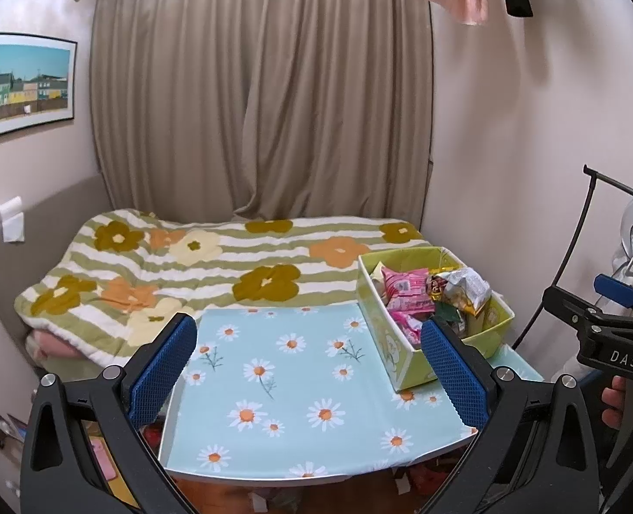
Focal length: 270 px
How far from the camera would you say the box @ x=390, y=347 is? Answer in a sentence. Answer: The distance between the lens and the box @ x=390, y=347 is 45.8cm.
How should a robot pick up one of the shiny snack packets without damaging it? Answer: Pinch it gently by an edge and lift slowly so the contents aren't crushed.
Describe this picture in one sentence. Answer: Two black gripper jaws with blue pads reach toward a table with a daisy-print cover and a green box of packets, with a flower-patterned bed and a drawn curtain behind.
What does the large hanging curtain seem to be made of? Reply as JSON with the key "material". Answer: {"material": "fabric"}
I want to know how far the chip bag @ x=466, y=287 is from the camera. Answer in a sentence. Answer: In camera coordinates, the chip bag @ x=466, y=287 has a depth of 45.7cm.
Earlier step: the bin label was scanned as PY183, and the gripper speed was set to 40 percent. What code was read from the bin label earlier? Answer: The bin label was read as PY183.
